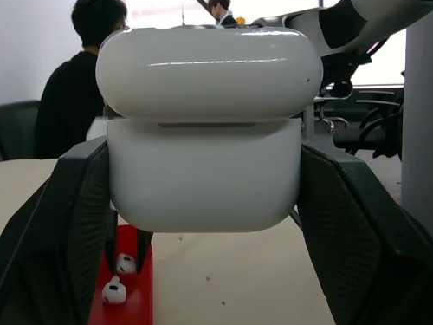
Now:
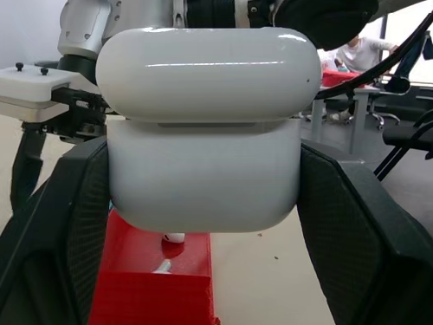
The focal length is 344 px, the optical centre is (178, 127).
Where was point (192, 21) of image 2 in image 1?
hidden
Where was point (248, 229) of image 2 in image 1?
on the gripper
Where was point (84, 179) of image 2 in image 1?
on the gripper
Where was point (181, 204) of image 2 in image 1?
moved
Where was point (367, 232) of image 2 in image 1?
on the gripper
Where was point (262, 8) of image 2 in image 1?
hidden
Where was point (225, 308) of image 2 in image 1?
out of view
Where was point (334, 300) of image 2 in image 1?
on the gripper
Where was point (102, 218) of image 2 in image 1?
on the gripper
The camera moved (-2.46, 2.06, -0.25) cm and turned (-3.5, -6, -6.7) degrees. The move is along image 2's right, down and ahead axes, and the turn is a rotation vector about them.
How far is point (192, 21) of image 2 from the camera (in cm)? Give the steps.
In image 1: hidden, so can't triangulate
Depth ≈ 26.7 cm
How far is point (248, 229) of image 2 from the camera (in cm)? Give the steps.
In image 1: it moves with the camera, so can't triangulate
Depth ≈ 8.8 cm
